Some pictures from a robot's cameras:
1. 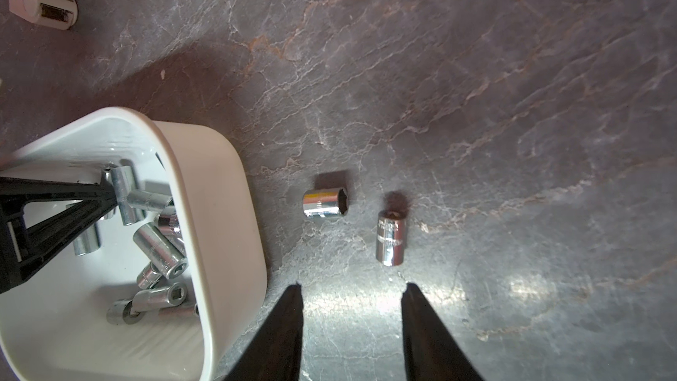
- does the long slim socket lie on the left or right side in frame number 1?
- left
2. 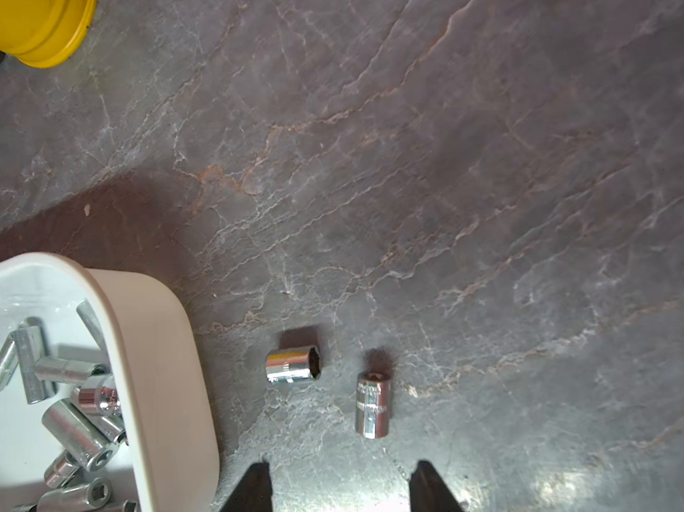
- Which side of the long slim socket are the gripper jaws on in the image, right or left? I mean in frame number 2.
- right
